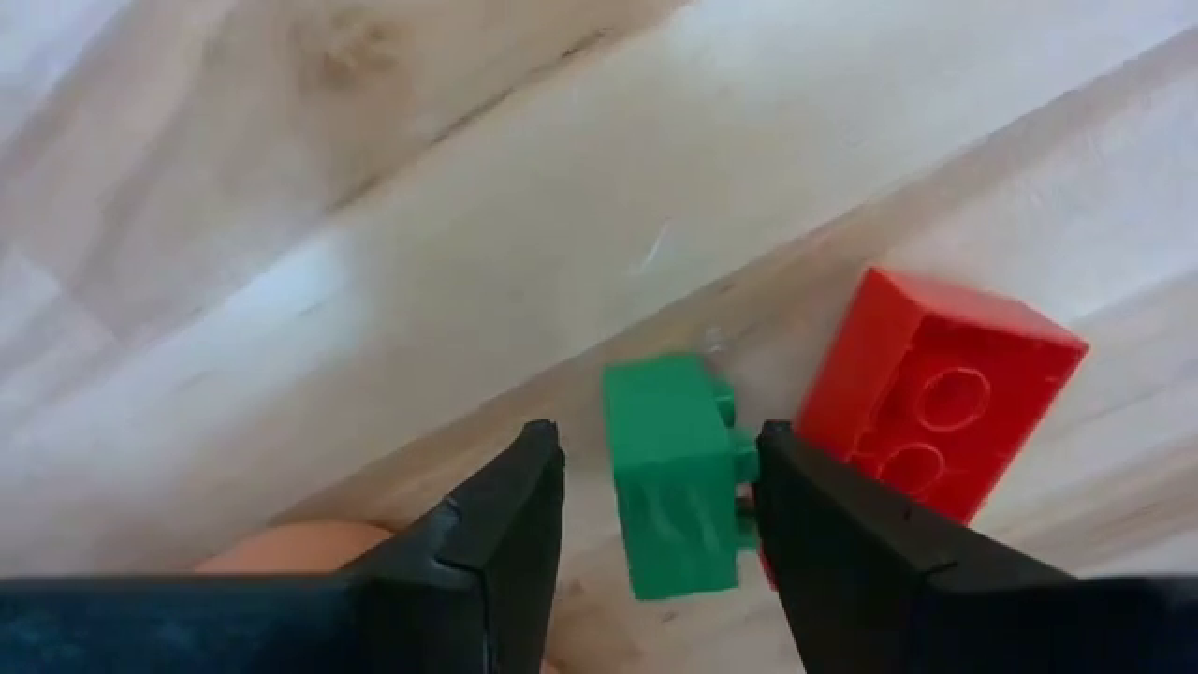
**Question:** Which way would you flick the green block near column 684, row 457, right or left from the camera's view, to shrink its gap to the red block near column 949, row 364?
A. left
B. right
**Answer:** B

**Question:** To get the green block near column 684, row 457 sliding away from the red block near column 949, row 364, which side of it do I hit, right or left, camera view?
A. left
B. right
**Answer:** B

